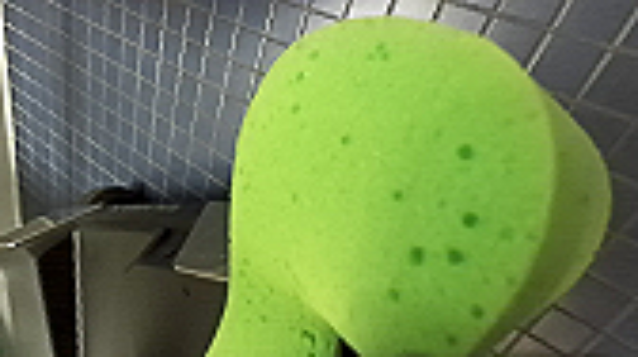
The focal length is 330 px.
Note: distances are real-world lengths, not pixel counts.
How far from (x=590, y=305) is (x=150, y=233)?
0.487m

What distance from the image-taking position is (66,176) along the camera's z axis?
85.4 cm

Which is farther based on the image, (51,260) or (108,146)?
(108,146)

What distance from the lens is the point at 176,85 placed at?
56.3 cm

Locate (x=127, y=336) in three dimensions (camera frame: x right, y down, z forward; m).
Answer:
(-0.217, 0.184, 0.392)

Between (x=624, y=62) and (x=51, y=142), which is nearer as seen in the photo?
(x=624, y=62)

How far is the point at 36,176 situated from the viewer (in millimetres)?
941

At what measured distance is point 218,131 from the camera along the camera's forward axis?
21.82 inches

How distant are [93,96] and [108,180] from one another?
0.191 meters

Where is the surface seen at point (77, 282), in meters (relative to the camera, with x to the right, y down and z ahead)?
(-0.309, 0.135, 0.438)

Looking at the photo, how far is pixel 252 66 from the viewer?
1.580 feet

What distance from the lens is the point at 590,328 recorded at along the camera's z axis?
14.37 inches

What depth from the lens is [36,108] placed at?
81.5 cm

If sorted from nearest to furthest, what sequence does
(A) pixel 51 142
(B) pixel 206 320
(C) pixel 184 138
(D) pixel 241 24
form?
(B) pixel 206 320 < (D) pixel 241 24 < (C) pixel 184 138 < (A) pixel 51 142

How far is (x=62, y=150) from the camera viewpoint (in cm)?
82.0

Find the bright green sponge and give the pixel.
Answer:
[400,191]

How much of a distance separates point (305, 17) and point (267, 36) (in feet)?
0.206

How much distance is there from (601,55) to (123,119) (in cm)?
73.9
